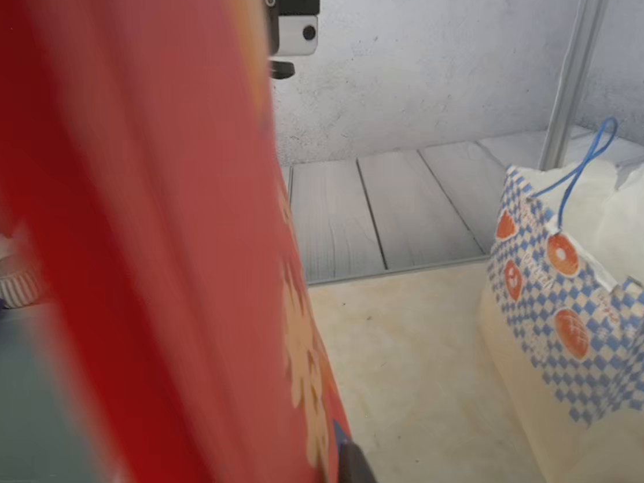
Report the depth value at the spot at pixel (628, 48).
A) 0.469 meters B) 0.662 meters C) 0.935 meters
B
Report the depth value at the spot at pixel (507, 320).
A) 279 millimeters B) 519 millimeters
B
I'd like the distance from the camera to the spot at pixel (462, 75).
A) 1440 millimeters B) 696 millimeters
B
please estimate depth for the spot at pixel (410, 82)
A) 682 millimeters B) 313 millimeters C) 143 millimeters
A
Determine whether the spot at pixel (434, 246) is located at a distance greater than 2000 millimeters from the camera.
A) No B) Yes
A
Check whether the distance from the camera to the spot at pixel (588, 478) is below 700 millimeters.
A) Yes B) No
A
